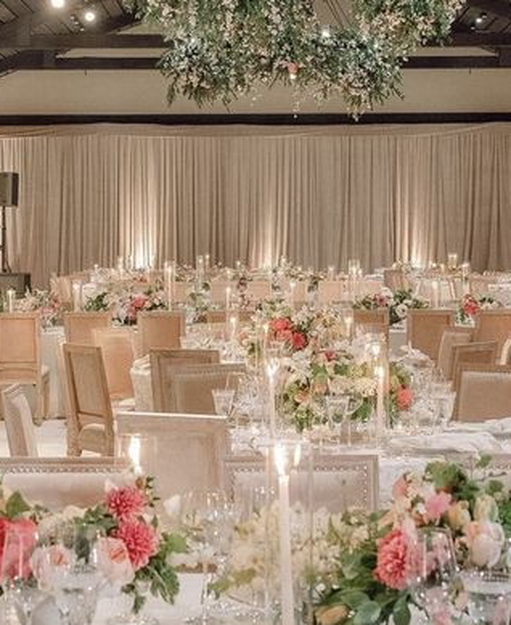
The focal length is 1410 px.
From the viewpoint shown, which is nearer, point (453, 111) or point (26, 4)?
point (26, 4)

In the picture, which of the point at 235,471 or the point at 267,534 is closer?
the point at 267,534

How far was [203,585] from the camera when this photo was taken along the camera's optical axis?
3054 millimetres

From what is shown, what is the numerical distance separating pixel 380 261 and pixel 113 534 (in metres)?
22.6

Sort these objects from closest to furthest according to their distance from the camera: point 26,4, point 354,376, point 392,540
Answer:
point 392,540 → point 354,376 → point 26,4

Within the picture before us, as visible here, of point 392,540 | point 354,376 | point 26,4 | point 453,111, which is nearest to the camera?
point 392,540

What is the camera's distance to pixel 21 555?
8.20 ft

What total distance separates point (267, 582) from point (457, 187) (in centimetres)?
2248

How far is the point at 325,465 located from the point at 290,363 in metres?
1.40

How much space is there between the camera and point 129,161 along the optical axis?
80.9ft

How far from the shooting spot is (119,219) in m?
24.8

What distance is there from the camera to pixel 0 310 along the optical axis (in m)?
12.2

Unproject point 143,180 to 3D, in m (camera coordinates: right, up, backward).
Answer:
(-1.96, 2.31, -24.74)

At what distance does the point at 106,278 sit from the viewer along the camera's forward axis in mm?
15382

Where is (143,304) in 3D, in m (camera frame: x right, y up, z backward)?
(-0.86, 0.06, -10.90)

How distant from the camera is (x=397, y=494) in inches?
105

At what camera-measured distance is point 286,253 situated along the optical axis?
82.1 ft

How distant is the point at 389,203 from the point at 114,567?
2252 cm

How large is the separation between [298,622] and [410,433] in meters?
2.87

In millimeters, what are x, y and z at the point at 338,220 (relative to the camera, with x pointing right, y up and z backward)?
(1465, 1623, -24936)

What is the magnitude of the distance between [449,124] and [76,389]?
1719 centimetres

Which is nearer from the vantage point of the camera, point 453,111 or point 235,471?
point 235,471

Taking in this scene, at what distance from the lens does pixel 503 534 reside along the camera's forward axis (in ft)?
8.27
